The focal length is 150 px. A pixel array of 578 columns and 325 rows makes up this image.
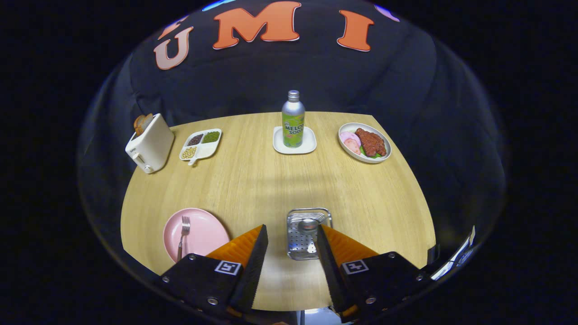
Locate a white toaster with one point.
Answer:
(150, 141)

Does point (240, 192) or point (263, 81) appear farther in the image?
point (263, 81)

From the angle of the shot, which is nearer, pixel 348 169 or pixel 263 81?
pixel 348 169

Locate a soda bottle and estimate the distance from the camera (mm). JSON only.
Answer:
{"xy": [293, 119], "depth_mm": 353}

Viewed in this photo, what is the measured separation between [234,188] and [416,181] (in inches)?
22.27

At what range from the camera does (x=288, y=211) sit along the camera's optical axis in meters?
0.322

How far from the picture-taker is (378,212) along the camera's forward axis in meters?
0.306

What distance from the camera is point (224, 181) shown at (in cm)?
38.0

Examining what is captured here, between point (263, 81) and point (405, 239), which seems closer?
point (405, 239)

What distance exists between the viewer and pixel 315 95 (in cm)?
58.9

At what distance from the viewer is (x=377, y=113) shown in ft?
2.067

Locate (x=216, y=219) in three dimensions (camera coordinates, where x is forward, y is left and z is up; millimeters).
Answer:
(284, 172, -131)

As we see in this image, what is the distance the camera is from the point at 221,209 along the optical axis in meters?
0.327

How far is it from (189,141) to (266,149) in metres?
0.343

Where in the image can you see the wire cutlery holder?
(307,234)

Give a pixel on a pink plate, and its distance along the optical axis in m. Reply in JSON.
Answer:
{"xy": [205, 232], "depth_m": 0.276}

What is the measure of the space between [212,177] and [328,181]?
13.03 inches

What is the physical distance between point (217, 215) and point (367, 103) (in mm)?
803

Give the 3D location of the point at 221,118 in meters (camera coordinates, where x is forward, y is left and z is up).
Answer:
(0.605, 0.333, 0.268)

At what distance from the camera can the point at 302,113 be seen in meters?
0.348

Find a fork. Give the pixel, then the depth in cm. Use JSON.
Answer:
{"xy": [184, 232], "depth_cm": 26.4}

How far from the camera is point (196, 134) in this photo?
516 mm
